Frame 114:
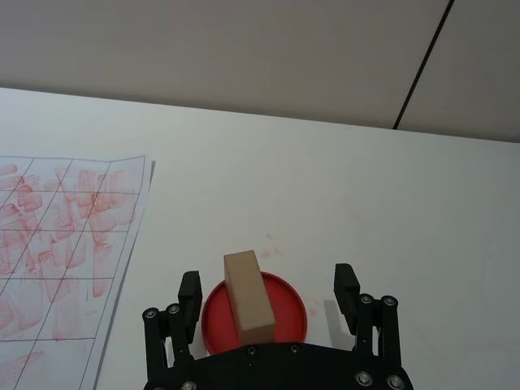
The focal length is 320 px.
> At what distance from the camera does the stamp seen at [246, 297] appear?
16.7 centimeters
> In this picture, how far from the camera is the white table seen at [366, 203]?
29.2 centimeters
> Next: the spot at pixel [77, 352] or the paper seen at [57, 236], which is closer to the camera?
the spot at pixel [77, 352]
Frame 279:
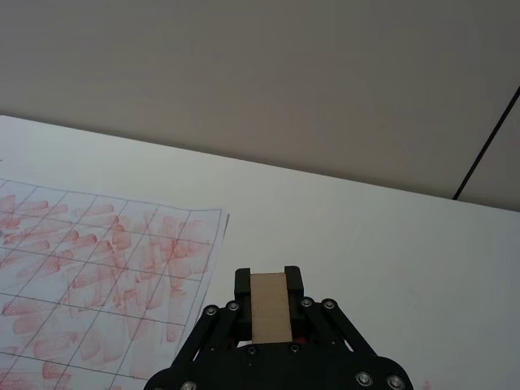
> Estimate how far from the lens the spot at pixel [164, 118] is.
39.3 centimeters
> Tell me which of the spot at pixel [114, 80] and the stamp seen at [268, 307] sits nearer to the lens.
the stamp seen at [268, 307]
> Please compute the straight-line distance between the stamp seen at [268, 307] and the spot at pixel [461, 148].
31.8 centimeters
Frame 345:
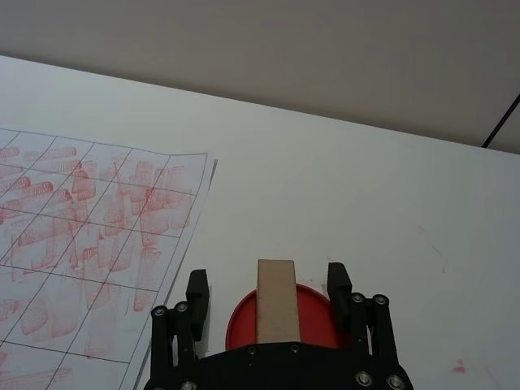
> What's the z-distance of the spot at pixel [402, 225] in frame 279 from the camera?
33.5 centimeters
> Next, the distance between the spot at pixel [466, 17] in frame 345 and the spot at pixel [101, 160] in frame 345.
31.7 centimeters
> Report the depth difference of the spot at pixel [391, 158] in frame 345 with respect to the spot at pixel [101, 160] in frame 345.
3.9 centimeters
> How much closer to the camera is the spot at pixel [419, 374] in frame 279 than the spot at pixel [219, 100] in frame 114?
14.5 centimeters
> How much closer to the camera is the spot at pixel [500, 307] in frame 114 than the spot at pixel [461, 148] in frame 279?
11.6 centimeters
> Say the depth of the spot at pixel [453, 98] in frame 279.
32.0 centimeters
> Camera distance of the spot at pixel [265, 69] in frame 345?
31.9 centimeters
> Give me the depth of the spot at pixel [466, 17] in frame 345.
25.8 centimeters
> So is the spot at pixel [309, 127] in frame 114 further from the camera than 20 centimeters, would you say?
yes
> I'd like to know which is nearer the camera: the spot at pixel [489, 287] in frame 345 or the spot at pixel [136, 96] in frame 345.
the spot at pixel [489, 287] in frame 345
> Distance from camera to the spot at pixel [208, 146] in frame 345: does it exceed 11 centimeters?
yes
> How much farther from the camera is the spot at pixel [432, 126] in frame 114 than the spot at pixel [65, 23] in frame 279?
5.2 centimeters
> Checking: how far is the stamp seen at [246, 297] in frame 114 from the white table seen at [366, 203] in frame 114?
16.9 centimeters
